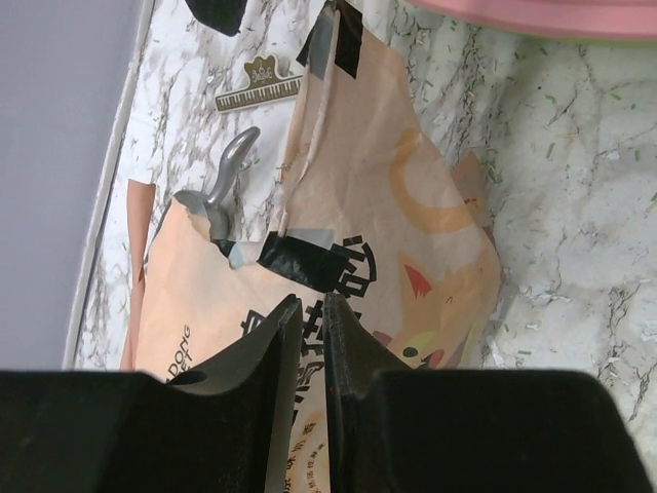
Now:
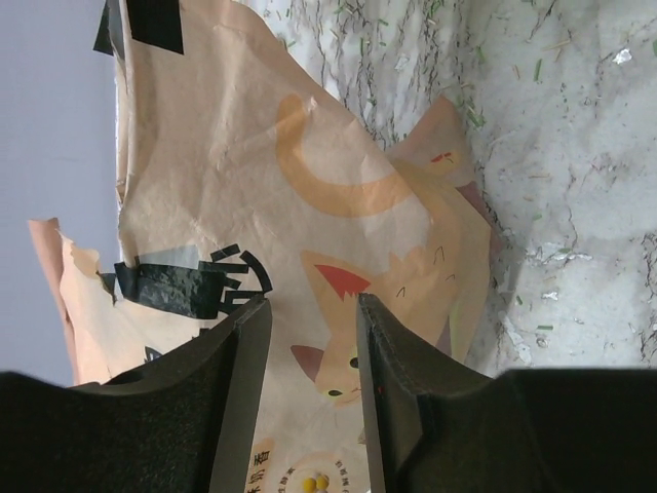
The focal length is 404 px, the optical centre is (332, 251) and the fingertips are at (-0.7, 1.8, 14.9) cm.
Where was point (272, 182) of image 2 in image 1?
[385, 192]
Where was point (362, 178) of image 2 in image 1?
[442, 203]
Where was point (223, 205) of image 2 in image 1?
[357, 202]
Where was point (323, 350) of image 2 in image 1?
[392, 338]
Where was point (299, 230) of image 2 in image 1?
[398, 235]
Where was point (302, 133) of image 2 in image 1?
[408, 158]
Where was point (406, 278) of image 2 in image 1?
[454, 289]
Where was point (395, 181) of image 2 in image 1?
[464, 210]
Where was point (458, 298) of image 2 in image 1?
[480, 314]
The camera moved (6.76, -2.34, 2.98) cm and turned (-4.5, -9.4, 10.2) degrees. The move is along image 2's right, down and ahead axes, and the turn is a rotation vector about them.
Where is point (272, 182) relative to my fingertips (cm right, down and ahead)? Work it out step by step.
In image 1: (385, 192)
Lens distortion: small
With the camera's turn undone = (385, 192) rotated by (4.5, 9.4, -10.2) degrees = (441, 142)
Disparity in x = 441 − 272 = 169 px
Pixels from centre = 441 − 332 = 109 px
Depth = (focal length × move right − pixels from centre × move ahead) / disparity = (404 × 6.76 − 109 × 2.98) / 169 = (2731.04 − 324.82) / 169 = 2406.22 / 169 = 14.2 cm
Right of the camera = (x − centre x) × depth / focal length = (272 − 332) × 14.2 / 404 = -2.1 cm
Down from the camera = (y − centre y) × depth / focal length = (182 − 251) × 14.2 / 404 = -2.4 cm
From the fingertips = (right, down, depth) − fingertips = (-2.1, -2.4, 14.2) − (-0.7, 1.8, 14.9) = (-1.4, -4.2, -0.7) cm
Between the fingers? no
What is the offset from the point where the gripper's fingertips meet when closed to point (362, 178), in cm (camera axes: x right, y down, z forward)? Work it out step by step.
In image 1: (442, 203)
Lens distortion: small
With the camera's turn undone = (442, 203) rotated by (4.5, 9.4, -10.2) degrees = (505, 140)
Disparity in x = 505 − 362 = 143 px
Pixels from centre = 505 − 332 = 173 px
Depth = (focal length × move right − pixels from centre × move ahead) / disparity = (404 × 6.76 − 173 × 2.98) / 143 = (2731.04 − 515.54) / 143 = 2215.5 / 143 = 15.5 cm
Right of the camera = (x − centre x) × depth / focal length = (362 − 332) × 15.5 / 404 = 1.2 cm
Down from the camera = (y − centre y) × depth / focal length = (178 − 251) × 15.5 / 404 = -2.8 cm
From the fingertips = (right, down, depth) − fingertips = (1.2, -2.8, 15.5) − (-0.7, 1.8, 14.9) = (1.9, -4.6, 0.6) cm
Between the fingers? no
